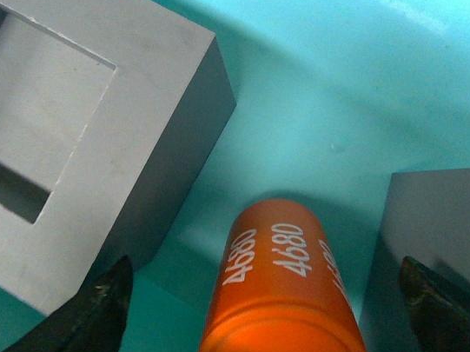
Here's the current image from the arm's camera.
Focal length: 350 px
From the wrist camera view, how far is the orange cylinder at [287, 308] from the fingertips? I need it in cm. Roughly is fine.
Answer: ~2 centimetres.
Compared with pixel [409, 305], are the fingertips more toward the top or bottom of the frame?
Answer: Top.
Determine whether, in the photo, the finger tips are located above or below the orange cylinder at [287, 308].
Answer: Above.
